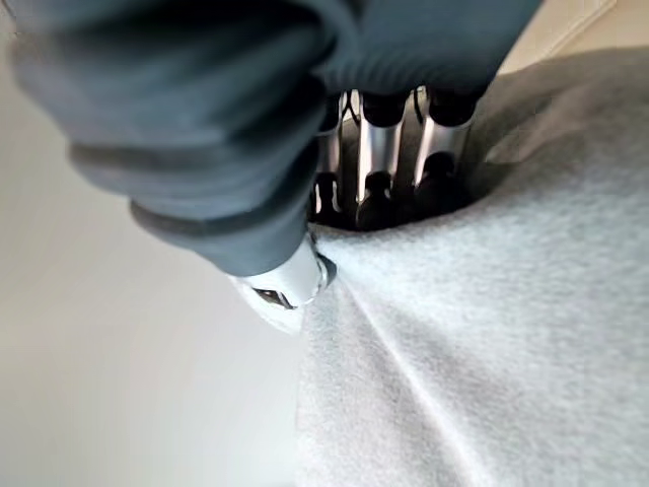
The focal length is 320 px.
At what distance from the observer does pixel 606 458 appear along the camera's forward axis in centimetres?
7.7

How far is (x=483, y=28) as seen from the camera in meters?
0.062

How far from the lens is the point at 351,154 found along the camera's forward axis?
126mm

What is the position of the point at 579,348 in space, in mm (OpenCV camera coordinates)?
(73, 23, 85)

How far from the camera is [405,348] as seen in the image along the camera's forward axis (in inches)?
4.15

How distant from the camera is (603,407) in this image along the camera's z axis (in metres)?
0.081

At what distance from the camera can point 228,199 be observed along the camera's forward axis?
2.50 inches

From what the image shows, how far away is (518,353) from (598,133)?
6.1 centimetres

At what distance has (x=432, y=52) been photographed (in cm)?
6.7

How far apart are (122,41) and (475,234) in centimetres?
8.9

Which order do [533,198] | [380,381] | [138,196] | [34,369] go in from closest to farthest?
[138,196]
[533,198]
[380,381]
[34,369]

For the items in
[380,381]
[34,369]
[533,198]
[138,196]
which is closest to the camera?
[138,196]

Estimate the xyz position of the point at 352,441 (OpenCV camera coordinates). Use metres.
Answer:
(0.016, 0.063, 0.112)

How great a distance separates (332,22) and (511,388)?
4.03 inches

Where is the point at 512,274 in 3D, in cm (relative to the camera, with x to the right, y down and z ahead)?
(5.8, 0.4, 9.1)

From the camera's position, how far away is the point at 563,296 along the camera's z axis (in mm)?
87

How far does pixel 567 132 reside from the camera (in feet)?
0.278

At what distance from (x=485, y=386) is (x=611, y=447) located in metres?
0.030

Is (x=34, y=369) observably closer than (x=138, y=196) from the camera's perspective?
No

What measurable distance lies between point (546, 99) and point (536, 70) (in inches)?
0.57

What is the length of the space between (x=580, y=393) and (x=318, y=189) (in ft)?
0.324

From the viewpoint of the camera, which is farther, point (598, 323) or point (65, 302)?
point (65, 302)

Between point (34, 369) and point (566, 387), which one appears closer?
point (566, 387)
